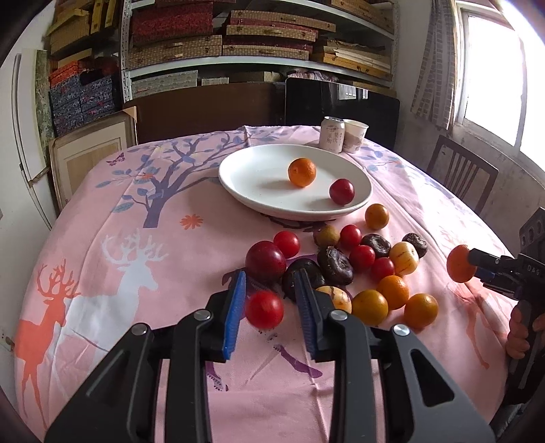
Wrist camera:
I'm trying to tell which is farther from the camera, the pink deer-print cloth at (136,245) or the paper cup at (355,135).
My answer is the paper cup.
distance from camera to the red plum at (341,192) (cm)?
Looks like 28.5 cm.
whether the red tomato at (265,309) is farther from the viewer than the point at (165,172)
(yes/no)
No
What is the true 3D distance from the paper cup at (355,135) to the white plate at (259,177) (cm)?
About 31.2 cm.
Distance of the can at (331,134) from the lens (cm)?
Close to 47.6 cm.
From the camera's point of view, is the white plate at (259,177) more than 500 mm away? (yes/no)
No
